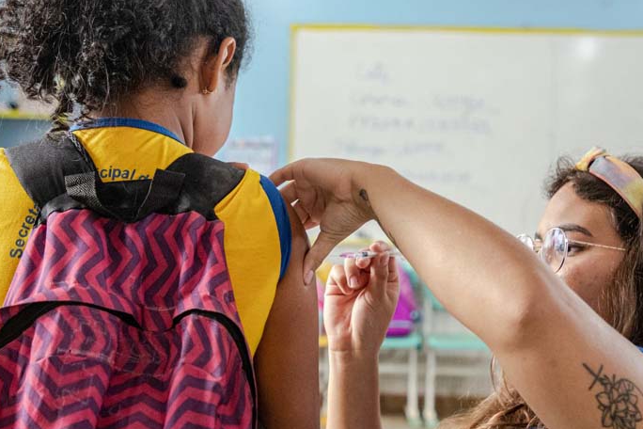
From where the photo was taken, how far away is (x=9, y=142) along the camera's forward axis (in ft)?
15.4

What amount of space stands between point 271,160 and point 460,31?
132cm

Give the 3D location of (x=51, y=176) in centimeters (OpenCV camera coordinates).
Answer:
(-28, -4, 82)

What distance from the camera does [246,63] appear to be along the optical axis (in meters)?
1.17

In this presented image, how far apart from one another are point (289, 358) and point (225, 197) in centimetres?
21

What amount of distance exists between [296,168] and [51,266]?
1.19 feet

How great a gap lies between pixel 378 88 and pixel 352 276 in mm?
3573

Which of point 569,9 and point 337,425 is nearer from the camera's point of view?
point 337,425

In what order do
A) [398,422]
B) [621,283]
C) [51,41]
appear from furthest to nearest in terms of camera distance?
1. [398,422]
2. [621,283]
3. [51,41]

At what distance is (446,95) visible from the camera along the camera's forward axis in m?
4.64

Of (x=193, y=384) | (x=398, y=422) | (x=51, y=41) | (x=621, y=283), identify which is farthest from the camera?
(x=398, y=422)

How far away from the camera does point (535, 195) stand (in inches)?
185

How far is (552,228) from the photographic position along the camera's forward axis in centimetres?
119

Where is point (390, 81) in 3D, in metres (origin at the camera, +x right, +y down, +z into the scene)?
(0.39, -0.76, 4.63)

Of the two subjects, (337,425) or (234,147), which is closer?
(337,425)

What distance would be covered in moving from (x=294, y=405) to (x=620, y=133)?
4.21 metres

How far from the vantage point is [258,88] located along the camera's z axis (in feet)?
15.7

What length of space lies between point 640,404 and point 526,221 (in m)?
3.93

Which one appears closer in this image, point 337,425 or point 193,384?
point 193,384

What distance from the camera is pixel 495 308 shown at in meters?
0.77

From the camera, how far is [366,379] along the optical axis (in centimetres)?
118

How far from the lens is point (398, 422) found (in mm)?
4422

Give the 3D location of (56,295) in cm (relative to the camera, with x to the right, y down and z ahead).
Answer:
(-25, 8, 74)
